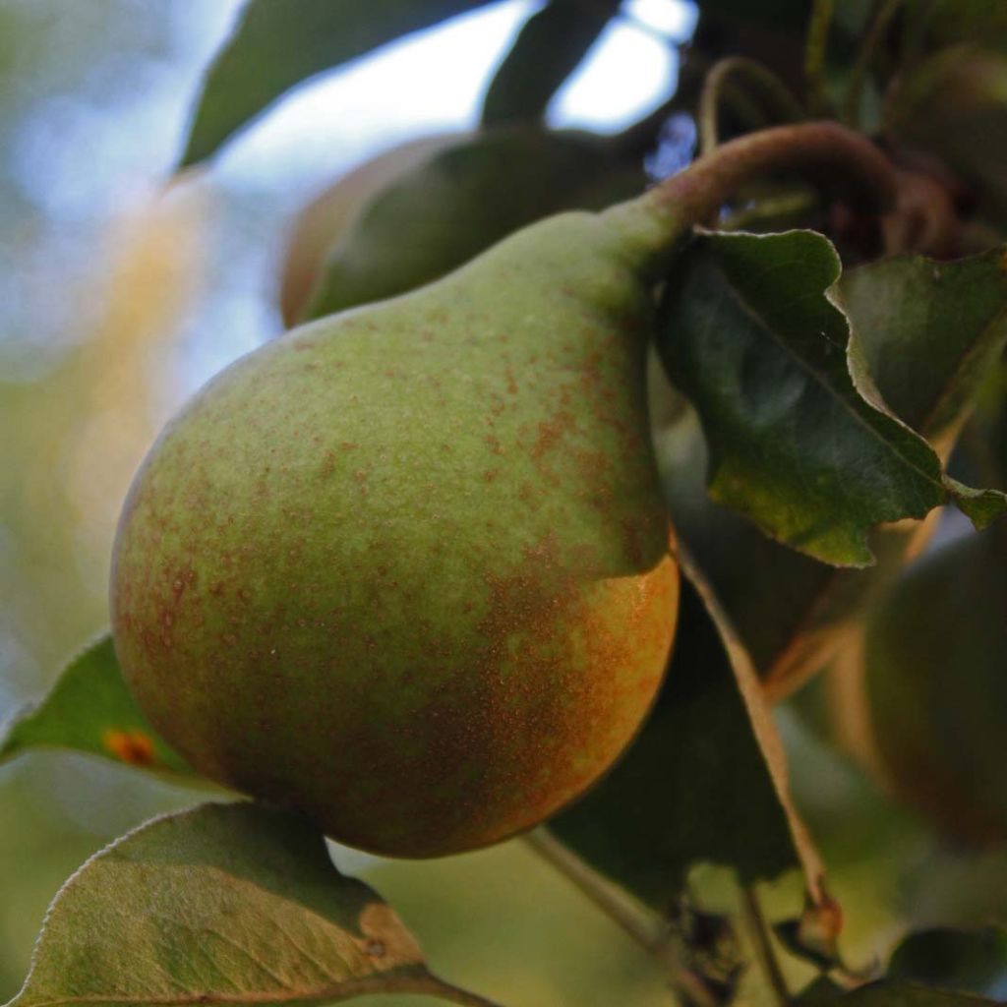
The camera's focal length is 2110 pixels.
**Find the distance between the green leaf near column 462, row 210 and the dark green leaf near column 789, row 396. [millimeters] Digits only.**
93

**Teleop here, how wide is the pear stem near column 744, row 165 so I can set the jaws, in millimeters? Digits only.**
5

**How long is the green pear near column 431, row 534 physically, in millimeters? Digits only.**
92

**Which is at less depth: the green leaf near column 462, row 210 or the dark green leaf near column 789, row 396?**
dark green leaf

